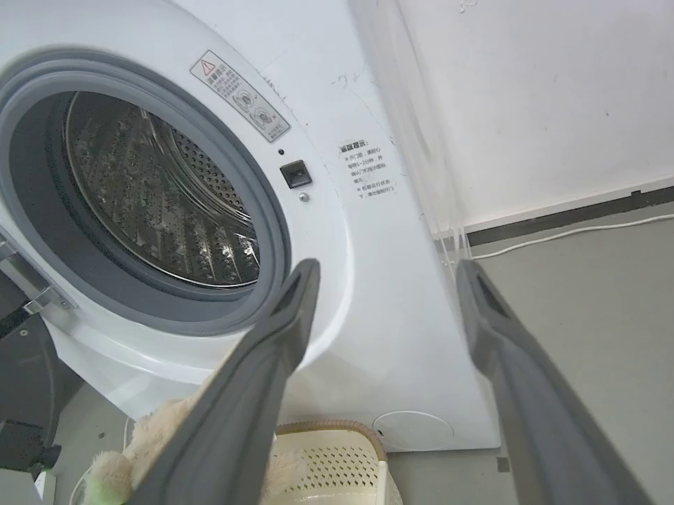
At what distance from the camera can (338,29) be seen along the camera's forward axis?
219mm

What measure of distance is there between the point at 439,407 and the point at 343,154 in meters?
0.35

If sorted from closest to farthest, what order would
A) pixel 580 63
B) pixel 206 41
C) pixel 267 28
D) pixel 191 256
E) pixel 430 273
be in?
1. pixel 267 28
2. pixel 206 41
3. pixel 430 273
4. pixel 191 256
5. pixel 580 63

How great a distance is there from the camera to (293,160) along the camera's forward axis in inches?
11.88

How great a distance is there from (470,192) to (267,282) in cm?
60.3

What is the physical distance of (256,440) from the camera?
6.4 cm

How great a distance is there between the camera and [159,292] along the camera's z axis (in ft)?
1.74

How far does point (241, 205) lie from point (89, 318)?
0.941 ft

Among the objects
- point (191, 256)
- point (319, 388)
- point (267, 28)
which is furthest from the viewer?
point (191, 256)

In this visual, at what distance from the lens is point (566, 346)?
22.07 inches

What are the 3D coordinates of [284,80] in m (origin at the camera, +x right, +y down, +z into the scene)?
(-0.037, -0.122, 0.246)

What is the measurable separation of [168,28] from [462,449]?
617mm

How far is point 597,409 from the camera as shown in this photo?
46.2 cm

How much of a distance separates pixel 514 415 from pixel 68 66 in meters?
0.40

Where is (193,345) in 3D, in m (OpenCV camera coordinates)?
(-0.198, 0.129, 0.503)

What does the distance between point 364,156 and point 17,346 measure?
0.50 metres

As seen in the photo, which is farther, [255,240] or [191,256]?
[191,256]

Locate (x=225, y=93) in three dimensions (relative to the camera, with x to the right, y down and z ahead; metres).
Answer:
(-0.089, -0.127, 0.283)

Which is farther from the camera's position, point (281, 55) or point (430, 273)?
point (430, 273)

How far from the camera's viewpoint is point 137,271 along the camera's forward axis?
537 millimetres

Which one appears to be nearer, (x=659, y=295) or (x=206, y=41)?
(x=206, y=41)

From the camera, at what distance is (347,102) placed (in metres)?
0.24

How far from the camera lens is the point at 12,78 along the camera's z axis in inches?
12.78
